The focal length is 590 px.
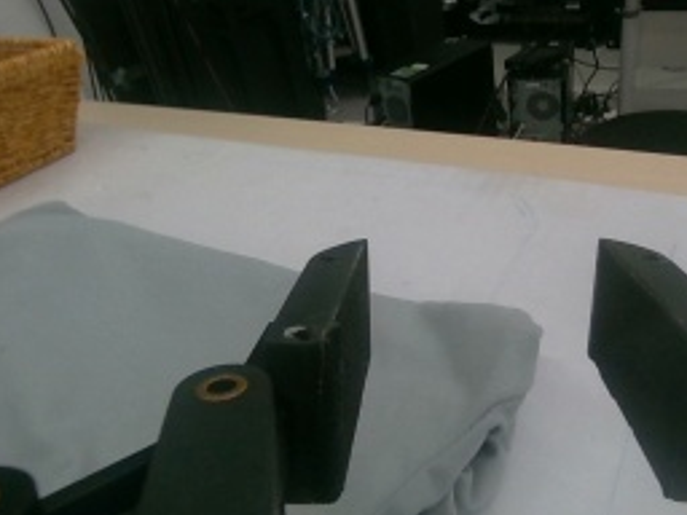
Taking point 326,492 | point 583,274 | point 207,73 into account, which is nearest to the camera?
point 326,492

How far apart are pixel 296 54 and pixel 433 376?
2.088 m

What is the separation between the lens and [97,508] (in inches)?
2.49

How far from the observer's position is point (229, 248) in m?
0.351

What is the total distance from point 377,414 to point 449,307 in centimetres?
5.5

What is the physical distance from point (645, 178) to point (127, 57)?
1.369m

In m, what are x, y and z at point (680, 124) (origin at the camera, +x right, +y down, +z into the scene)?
(0.537, -0.213, 0.863)

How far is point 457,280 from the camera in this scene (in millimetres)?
282

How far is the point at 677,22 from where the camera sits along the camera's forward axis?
140.8 centimetres

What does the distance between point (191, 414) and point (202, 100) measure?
1.470 m

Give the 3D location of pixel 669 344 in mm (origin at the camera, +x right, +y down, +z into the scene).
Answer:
(43, 12, 71)

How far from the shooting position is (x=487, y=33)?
271.9 cm

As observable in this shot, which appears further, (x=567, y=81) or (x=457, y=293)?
(x=567, y=81)

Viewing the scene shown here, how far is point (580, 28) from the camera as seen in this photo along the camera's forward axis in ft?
8.002

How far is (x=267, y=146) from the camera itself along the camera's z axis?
18.57 inches

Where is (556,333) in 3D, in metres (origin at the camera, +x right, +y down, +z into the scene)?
(0.091, 0.033, 0.239)

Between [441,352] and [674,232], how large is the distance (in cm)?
15.1

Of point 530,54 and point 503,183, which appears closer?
point 503,183

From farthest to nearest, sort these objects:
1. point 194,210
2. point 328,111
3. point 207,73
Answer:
point 328,111, point 207,73, point 194,210

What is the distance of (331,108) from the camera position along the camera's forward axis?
2.383 metres

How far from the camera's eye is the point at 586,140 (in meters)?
0.876

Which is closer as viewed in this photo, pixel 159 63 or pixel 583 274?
pixel 583 274

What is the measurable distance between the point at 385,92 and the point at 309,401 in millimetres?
1620
